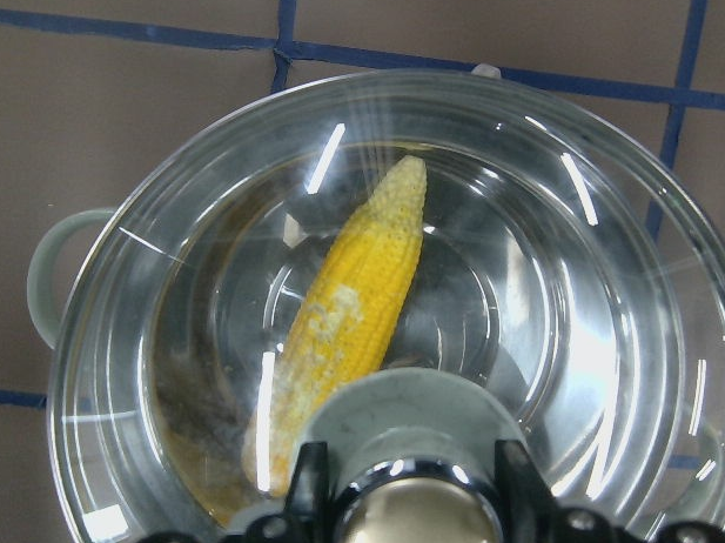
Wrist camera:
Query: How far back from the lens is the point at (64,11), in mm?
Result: Roughly 316 mm.
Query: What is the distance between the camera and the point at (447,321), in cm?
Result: About 30.4 cm from the camera.
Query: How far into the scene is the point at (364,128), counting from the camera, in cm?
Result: The point at (364,128) sits about 21.8 cm away.
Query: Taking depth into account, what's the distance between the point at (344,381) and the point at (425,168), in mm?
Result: About 105 mm apart.
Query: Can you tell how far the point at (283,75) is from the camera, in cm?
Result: I'd say 32.3 cm.
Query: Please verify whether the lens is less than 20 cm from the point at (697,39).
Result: no
